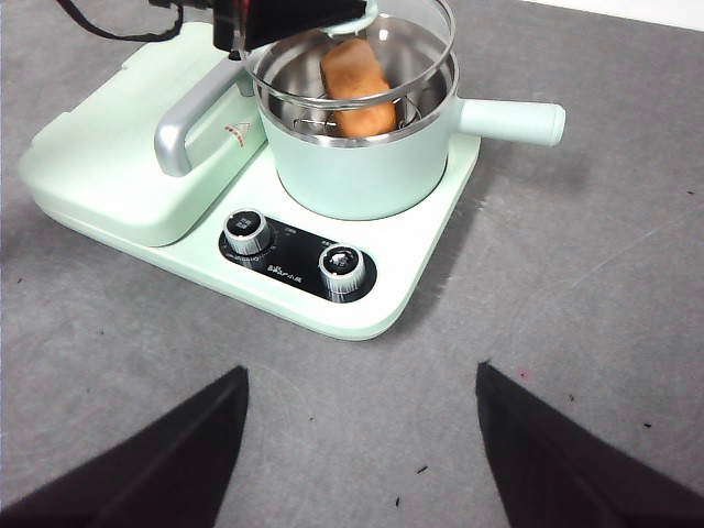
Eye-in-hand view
[request] right shift needed to reach the knob at (248, 233)?
[reply] no
